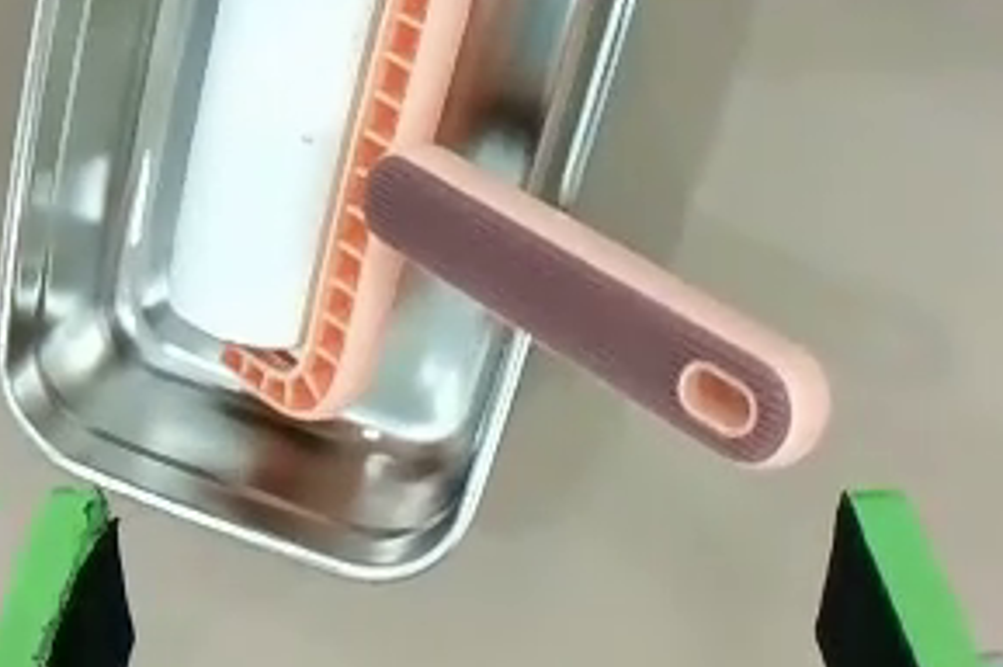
Question: Checking: how far is the roller seen at 321,178 from my camera right now? Answer in a sentence.
Answer: Relative to the camera, the roller seen at 321,178 sits at a depth of 28.2 cm.

Question: Jaw opening for the handle seen at 591,300? Answer in a sentence.
Answer: The span of the handle seen at 591,300 from edge to edge is 2.3 cm.

Question: At what distance from the camera does the handle seen at 591,300 appear? Answer in a sentence.
Answer: Measured from the camera, the handle seen at 591,300 is 23.7 cm away.

